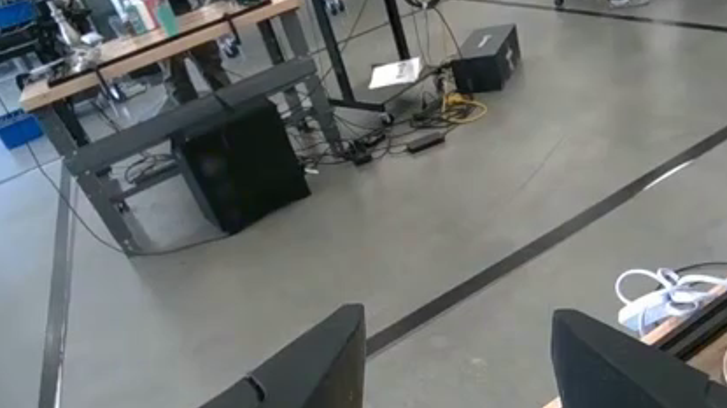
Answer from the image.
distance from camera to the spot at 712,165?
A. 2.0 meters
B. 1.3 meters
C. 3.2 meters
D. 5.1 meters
A.
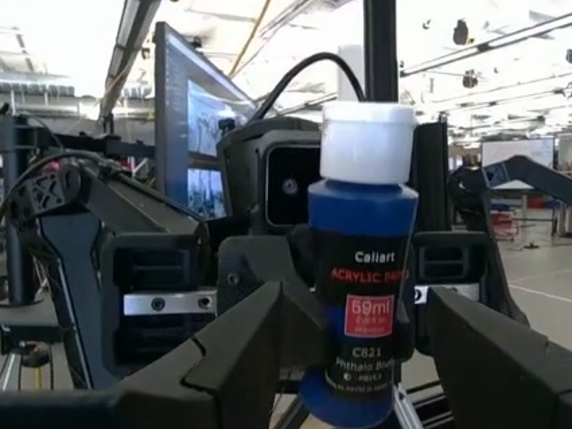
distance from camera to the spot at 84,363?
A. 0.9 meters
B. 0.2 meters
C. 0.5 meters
C.
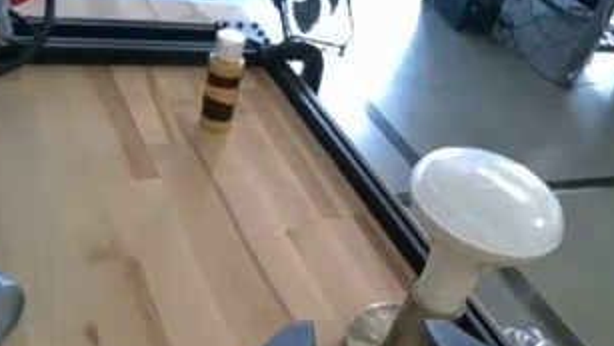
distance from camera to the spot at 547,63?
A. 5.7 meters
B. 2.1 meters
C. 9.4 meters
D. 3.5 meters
D.
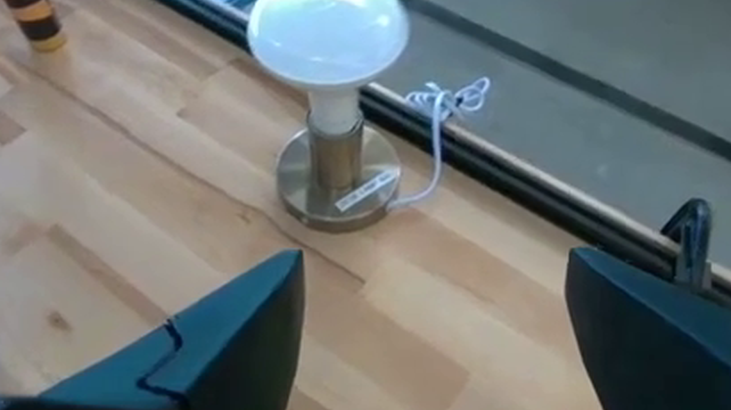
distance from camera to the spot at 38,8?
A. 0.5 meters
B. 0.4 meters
A.
